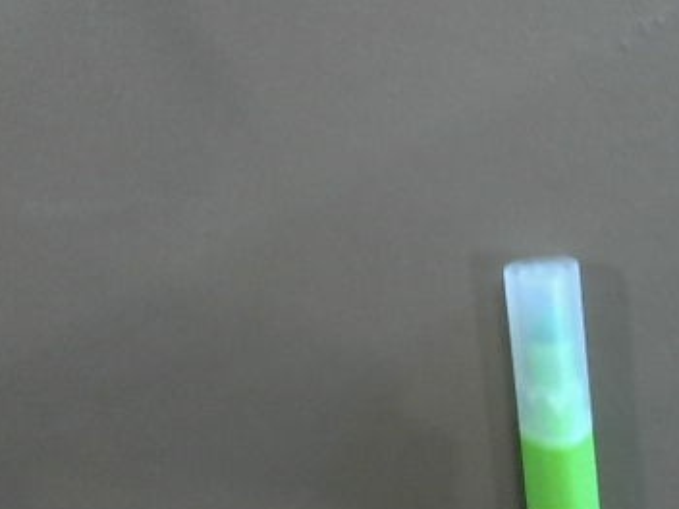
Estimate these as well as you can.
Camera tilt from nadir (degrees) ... 14°
